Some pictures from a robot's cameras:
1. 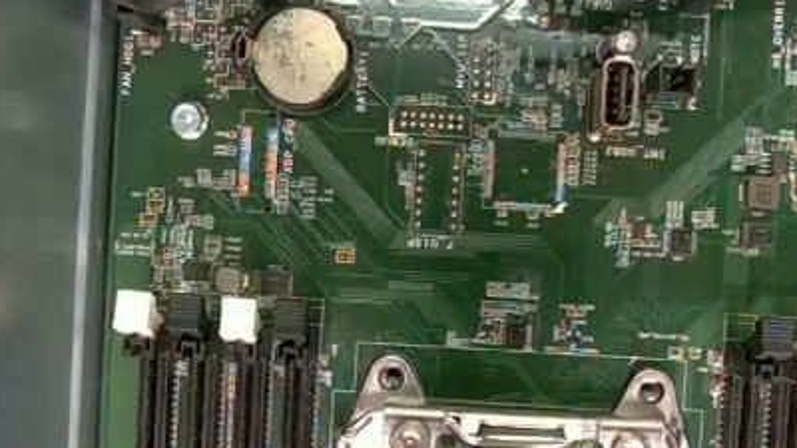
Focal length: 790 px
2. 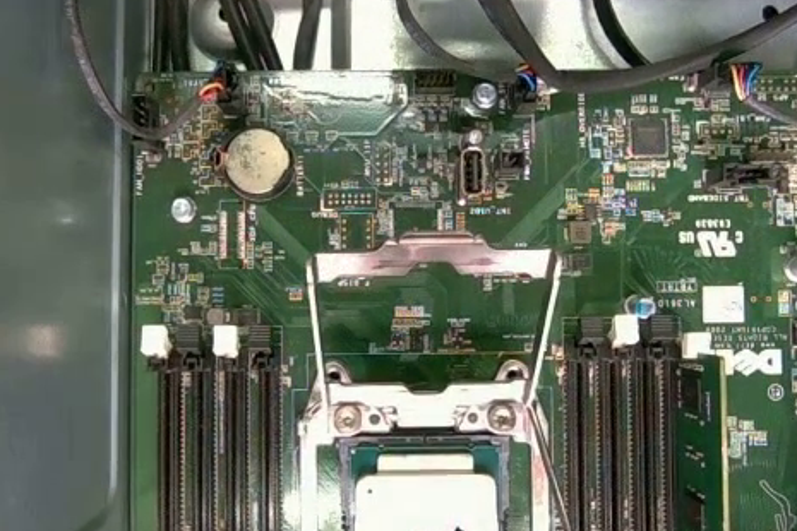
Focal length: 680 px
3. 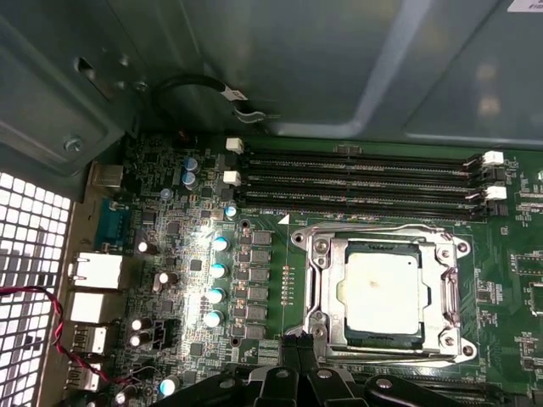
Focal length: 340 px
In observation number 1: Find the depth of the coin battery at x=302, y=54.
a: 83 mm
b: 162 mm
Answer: b
